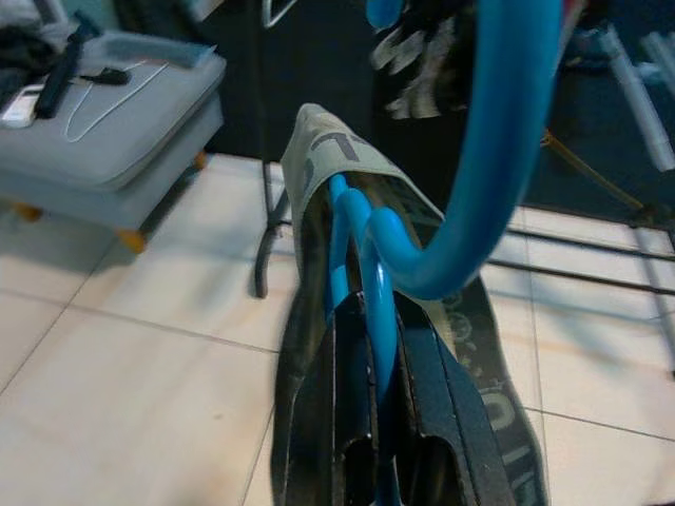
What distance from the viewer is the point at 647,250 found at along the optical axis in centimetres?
117.7

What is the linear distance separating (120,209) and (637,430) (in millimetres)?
1189

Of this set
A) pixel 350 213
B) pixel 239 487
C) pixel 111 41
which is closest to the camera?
pixel 350 213

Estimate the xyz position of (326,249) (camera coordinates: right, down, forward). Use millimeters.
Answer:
(-3, 1, 141)

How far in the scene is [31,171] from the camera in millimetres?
871

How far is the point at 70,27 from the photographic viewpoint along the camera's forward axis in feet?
3.358

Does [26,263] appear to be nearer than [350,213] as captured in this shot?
No

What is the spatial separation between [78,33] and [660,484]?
1.579 m

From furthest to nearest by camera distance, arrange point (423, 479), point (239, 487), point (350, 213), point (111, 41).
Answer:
point (111, 41)
point (239, 487)
point (350, 213)
point (423, 479)

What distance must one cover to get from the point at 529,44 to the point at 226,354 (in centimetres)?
94.5

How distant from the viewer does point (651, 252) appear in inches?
45.50

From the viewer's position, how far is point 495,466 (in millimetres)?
62

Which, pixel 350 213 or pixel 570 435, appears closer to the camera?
pixel 350 213

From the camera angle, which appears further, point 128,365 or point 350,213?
point 128,365

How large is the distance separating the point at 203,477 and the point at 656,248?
1.282 meters

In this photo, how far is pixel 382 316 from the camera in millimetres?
79

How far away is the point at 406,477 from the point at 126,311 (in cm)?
104.1

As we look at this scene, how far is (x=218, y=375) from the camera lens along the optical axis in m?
0.901

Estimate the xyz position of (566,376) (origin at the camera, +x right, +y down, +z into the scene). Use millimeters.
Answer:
(517, 294, 947)

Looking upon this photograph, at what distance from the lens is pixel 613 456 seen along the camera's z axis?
84.0 cm

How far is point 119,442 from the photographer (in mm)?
819

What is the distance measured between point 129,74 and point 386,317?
1.099 metres

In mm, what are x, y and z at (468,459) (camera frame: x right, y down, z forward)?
(19, 31, 62)
